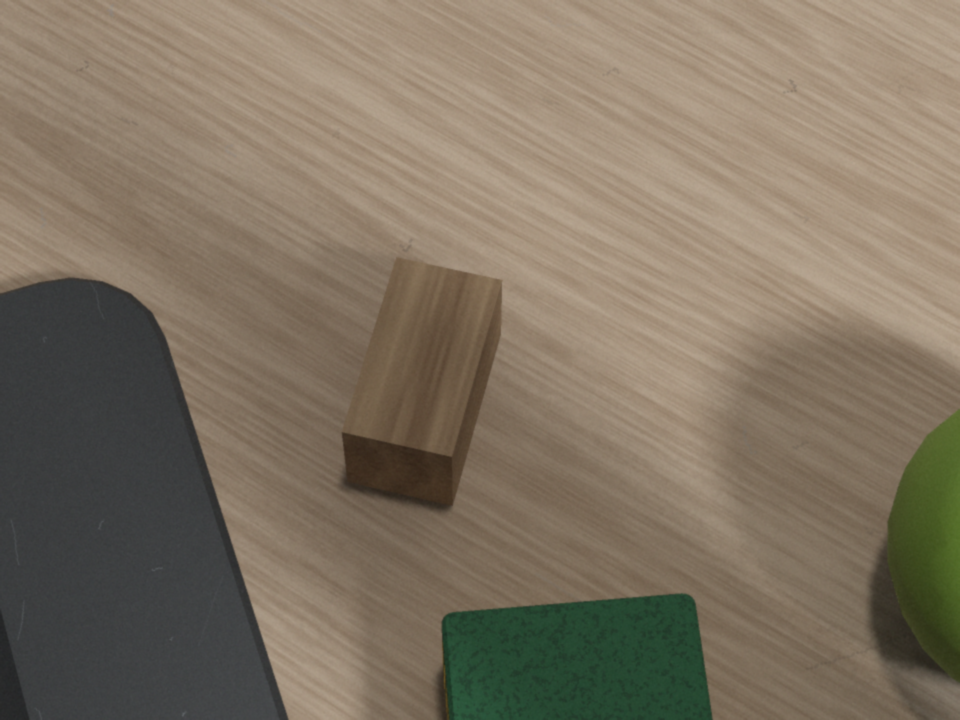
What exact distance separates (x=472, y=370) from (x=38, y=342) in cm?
10.8

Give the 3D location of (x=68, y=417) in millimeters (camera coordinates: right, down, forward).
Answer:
(-98, 14, 529)

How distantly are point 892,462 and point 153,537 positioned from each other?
0.582 feet

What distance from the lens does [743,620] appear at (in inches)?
20.30

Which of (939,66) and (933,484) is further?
(939,66)

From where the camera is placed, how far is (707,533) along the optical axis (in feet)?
1.73

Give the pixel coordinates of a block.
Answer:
(423, 381)

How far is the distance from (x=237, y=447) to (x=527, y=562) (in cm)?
7.6

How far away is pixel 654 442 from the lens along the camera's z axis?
53.8 centimetres

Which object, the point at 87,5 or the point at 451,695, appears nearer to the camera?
the point at 451,695

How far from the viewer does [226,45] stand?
0.59m

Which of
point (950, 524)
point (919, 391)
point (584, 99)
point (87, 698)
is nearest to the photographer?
point (950, 524)

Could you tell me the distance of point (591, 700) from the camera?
476 mm

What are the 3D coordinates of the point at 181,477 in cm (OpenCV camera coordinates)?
(-7.0, 2.8, 52.2)

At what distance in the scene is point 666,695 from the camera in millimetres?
477

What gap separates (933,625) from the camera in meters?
0.47

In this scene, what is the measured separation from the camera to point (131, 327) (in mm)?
541

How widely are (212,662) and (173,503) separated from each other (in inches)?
1.62
